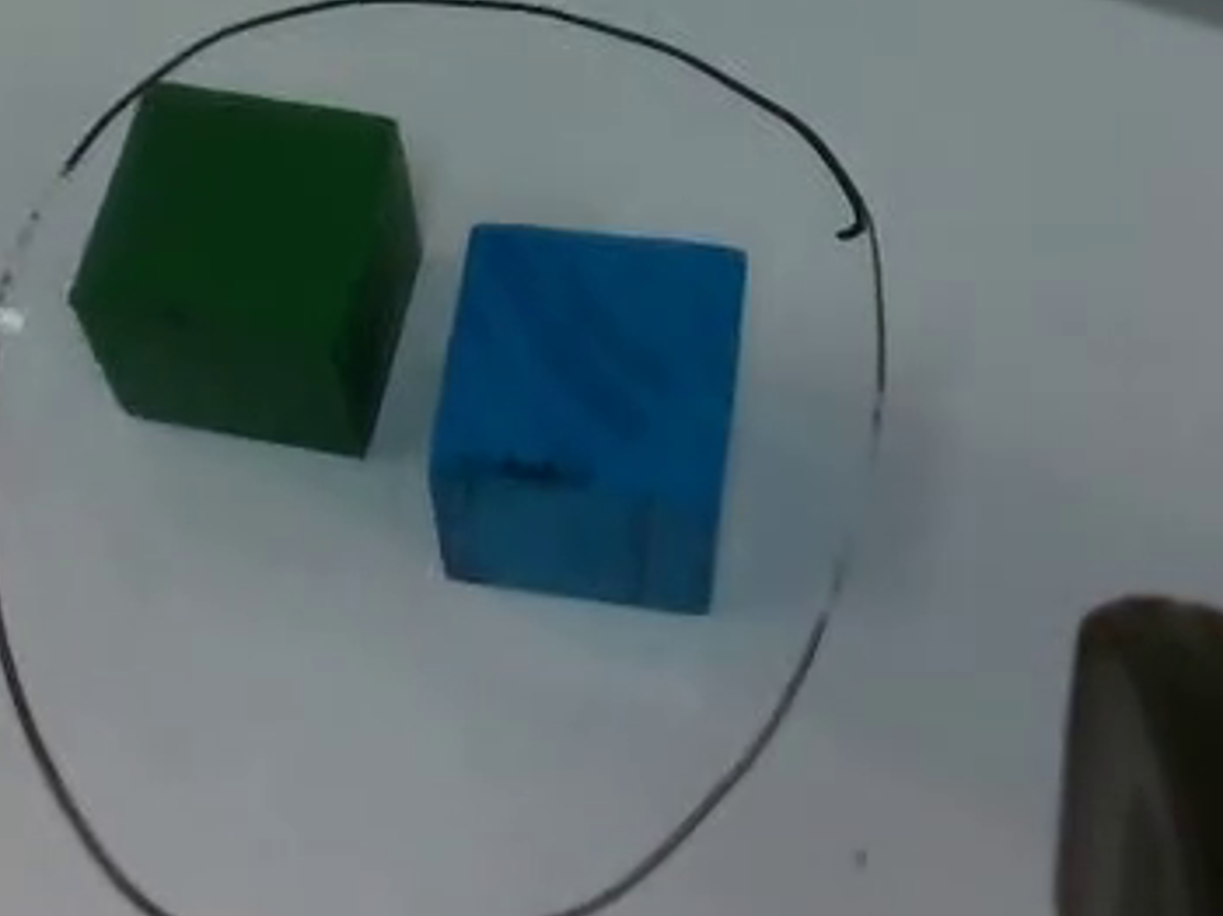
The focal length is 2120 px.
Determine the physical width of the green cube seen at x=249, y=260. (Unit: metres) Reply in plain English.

The width of the green cube seen at x=249, y=260 is 0.063 m.

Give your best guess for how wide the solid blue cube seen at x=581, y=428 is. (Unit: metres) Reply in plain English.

Width-wise, the solid blue cube seen at x=581, y=428 comes in at 0.048 m.

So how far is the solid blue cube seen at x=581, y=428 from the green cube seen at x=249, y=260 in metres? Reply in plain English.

Taking depth into account, the solid blue cube seen at x=581, y=428 and the green cube seen at x=249, y=260 are 0.068 m apart.

